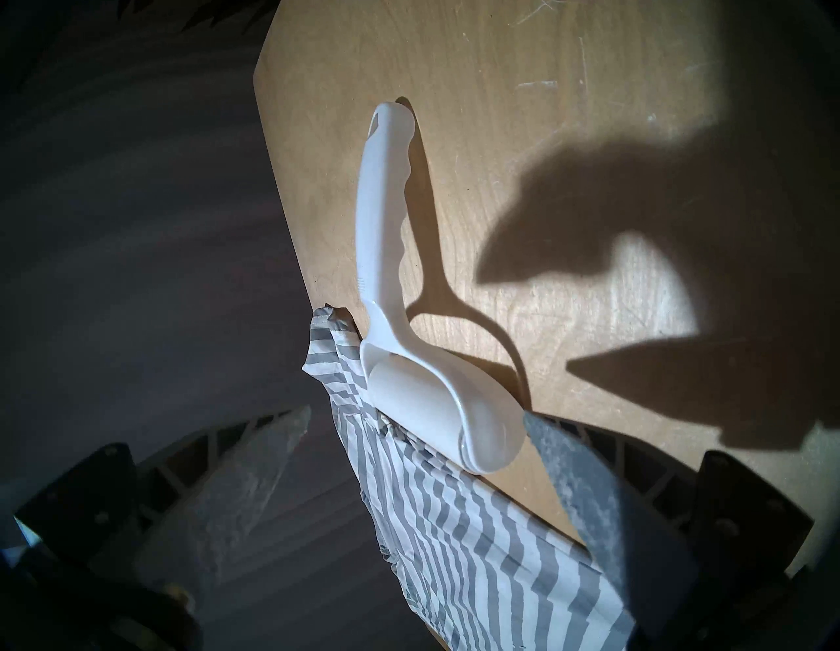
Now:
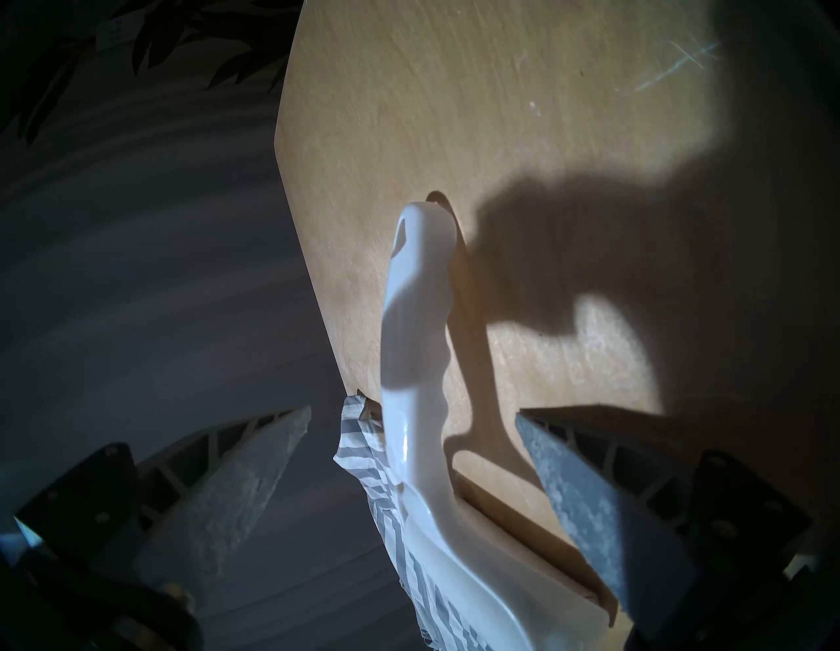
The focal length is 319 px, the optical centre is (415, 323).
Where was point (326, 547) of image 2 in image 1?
[291, 485]
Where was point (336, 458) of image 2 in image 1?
[305, 367]
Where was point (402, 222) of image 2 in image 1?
[376, 115]
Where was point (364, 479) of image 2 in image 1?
[330, 385]
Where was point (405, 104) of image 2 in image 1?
[382, 35]
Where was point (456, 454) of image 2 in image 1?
[412, 321]
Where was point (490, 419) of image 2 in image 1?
[436, 276]
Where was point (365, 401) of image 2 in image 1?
[332, 310]
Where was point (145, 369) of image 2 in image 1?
[110, 309]
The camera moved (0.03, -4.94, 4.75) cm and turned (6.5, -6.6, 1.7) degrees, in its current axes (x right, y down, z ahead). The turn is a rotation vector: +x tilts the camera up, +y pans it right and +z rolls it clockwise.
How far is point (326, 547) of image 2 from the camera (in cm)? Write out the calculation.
Same point in image 1: (291, 485)
Lens distortion: too large to triangulate
Depth by eye ≈ 97.3 cm
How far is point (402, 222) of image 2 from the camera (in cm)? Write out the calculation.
Same point in image 1: (376, 115)
Lens distortion: too large to triangulate
Depth by eye ≈ 12.2 cm
